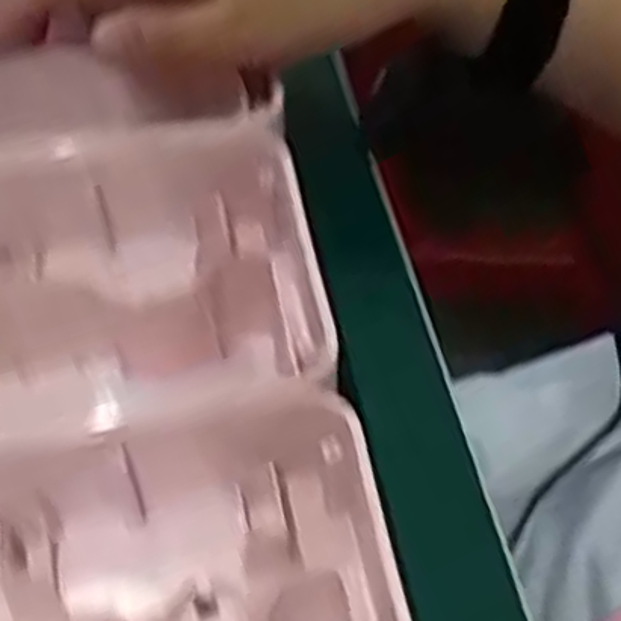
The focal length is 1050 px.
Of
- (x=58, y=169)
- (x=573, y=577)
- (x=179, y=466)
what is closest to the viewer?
(x=179, y=466)

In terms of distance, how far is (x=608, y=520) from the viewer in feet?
1.257

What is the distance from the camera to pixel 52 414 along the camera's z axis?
0.327 meters

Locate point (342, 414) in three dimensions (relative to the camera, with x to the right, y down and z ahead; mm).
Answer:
(8, 26, 264)

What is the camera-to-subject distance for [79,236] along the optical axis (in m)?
0.341

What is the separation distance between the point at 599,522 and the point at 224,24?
22.2 cm

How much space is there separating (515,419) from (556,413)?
0.021m

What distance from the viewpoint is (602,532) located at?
383 mm

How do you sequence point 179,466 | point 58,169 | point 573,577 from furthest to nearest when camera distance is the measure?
point 573,577, point 58,169, point 179,466

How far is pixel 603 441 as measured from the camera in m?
0.397

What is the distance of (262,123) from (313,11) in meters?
0.039

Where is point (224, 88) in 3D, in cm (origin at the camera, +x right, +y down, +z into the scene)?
(-2.6, -6.9, 33.7)

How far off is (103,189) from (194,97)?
1.58 inches

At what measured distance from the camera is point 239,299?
0.310 m

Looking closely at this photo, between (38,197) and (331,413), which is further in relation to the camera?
(38,197)

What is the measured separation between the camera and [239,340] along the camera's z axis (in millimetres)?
313

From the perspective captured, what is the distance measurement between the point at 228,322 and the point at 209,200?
4.7 centimetres

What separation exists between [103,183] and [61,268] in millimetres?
34

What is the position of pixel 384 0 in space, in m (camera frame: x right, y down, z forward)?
(0.024, -0.098, 0.338)

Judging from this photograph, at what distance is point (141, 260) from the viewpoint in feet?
1.142

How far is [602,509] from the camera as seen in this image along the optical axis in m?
0.386

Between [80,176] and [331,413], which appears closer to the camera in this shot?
[331,413]
